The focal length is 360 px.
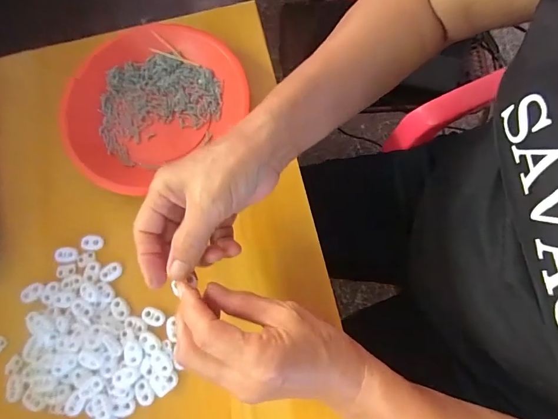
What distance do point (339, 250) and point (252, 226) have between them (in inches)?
7.28

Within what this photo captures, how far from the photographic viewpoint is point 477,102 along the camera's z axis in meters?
0.418

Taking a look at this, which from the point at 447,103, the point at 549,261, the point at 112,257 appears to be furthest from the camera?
the point at 447,103

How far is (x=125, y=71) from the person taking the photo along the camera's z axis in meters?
0.402

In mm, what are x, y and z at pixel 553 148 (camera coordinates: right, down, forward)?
(150, -34, 195)

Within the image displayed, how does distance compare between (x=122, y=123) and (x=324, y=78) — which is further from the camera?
(x=122, y=123)

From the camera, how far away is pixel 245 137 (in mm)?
257

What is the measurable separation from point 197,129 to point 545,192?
1.022ft

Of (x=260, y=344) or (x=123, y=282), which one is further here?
(x=123, y=282)

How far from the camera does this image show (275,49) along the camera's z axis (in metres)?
1.073

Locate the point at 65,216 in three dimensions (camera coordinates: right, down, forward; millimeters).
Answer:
(-238, 8, 398)

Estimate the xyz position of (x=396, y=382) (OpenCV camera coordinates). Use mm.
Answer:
(86, 126, 260)

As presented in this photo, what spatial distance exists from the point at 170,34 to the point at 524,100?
1.156ft

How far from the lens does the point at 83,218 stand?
1.335 ft

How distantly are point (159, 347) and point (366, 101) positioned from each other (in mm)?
292

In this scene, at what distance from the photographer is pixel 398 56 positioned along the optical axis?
31.0 cm

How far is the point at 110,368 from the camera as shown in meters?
0.320

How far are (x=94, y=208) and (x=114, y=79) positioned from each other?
149mm

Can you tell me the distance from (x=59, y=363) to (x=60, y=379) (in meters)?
0.015

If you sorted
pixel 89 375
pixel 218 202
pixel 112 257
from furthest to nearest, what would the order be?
pixel 112 257
pixel 89 375
pixel 218 202

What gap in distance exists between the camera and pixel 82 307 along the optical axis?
0.334m

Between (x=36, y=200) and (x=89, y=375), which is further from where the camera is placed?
(x=36, y=200)

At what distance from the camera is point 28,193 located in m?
0.385
